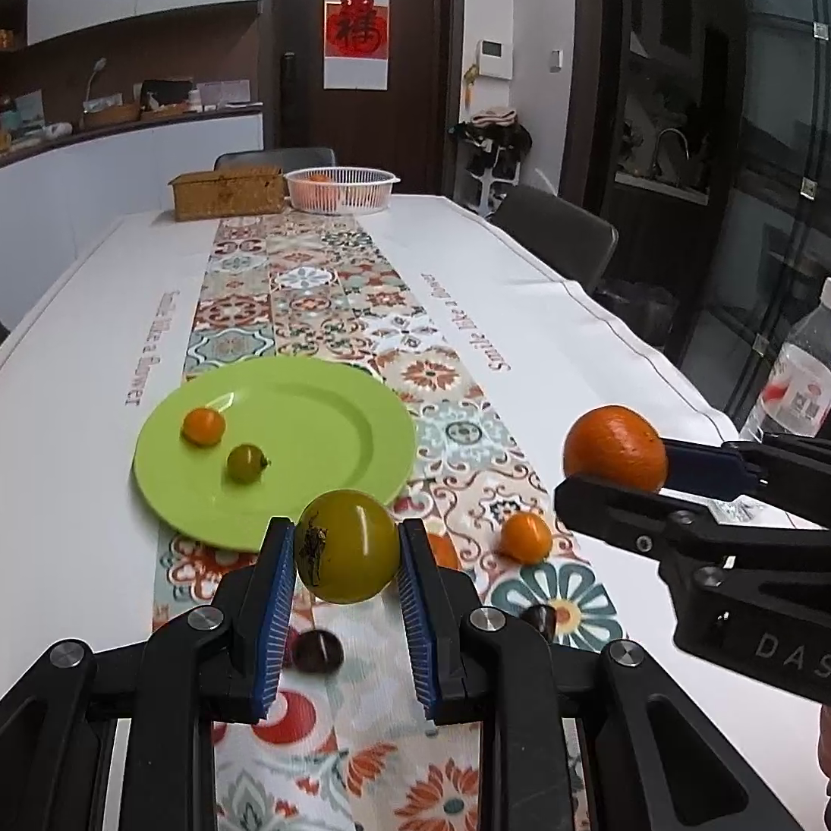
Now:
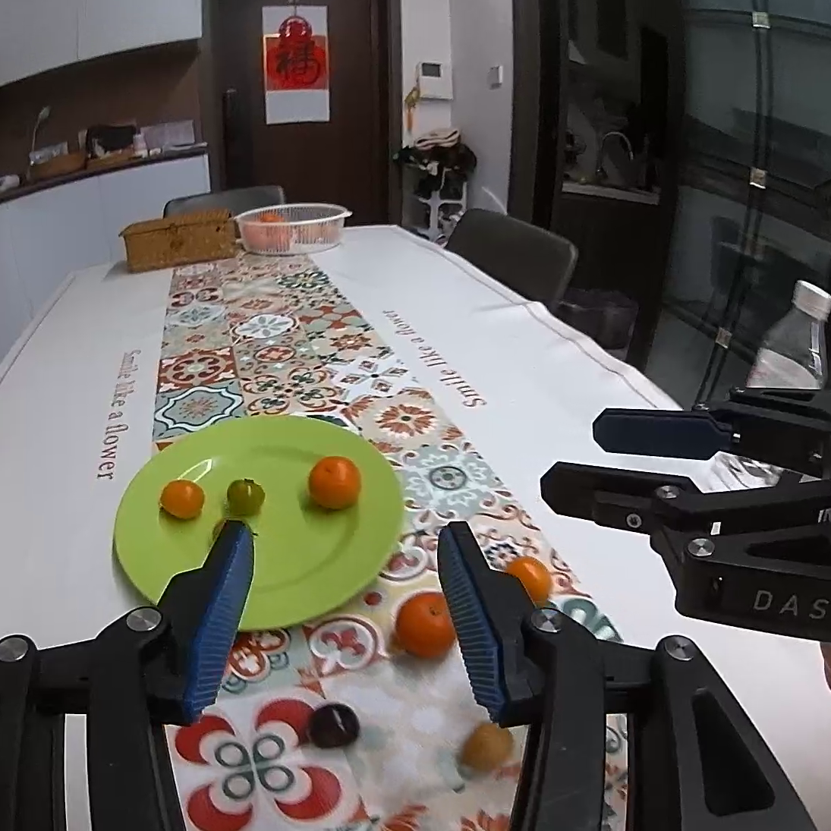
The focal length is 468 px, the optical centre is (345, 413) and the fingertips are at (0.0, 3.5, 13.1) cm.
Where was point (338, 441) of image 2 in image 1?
[362, 387]
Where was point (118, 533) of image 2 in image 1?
[138, 454]
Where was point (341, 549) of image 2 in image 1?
[347, 488]
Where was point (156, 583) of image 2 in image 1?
[168, 502]
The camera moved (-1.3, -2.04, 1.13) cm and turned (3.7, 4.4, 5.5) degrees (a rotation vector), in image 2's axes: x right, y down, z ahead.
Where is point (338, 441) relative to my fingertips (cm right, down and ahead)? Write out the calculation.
In image 1: (362, 387)
Lens distortion: small
Corrected for the turn = (362, 387) rotated by (-3.7, -4.4, -5.5) degrees = (325, 417)
Parallax in y = 417 - 441 = -24 px
Pixels from centre = 417 - 413 = 4 px
Depth = (focal length * move down - pixels from centre * move ahead) / parallax = (468 * (-2.04) - 4 * 1.13) / (-24) = (-954.72 - 4.52) / (-24) = -959.24 / (-24) = 40.0 cm
Right of the camera = (x - centre x) * depth / focal length = (338 - 345) * 40.0 / 468 = -0.6 cm
Down from the camera = (y - centre y) * depth / focal length = (441 - 413) * 40.0 / 468 = 2.4 cm
From the fingertips = (right, down, depth) - fingertips = (-0.6, 2.4, 40.0) - (0.0, 3.5, 13.1) = (-0.6, -1.1, 26.9) cm
Is that point where the fingertips would close? no
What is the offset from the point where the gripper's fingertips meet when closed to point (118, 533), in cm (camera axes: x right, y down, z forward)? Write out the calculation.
In image 1: (138, 454)
Lens distortion: too large to triangulate
Estimated depth: about 30.8 cm
Right of the camera: about -16.7 cm
Down from the camera: about 8.8 cm
From the fingertips = (right, down, depth) - fingertips = (-16.7, 8.8, 30.8) - (0.0, 3.5, 13.1) = (-16.7, 5.3, 17.7) cm
Is that point where the fingertips would close? no
